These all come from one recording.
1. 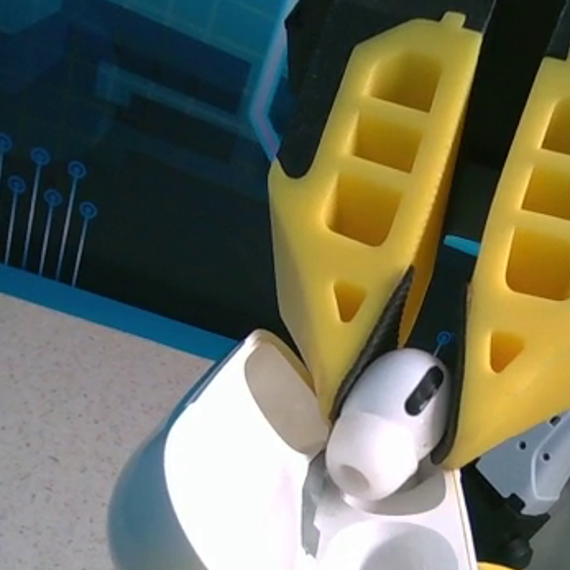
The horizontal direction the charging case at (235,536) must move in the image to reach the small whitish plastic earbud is right.
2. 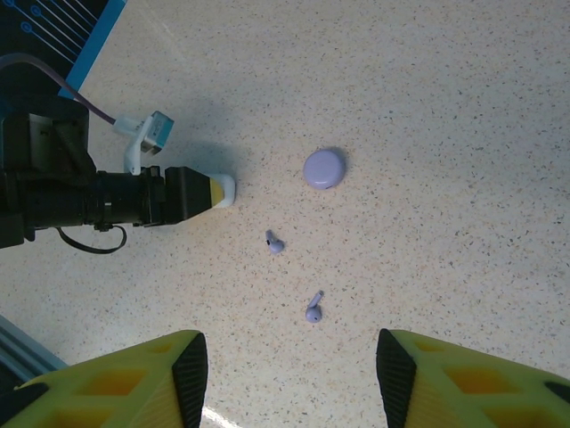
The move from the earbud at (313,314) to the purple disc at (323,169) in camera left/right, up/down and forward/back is 1.4 cm to the right, 15.8 cm up and 3.8 cm forward.
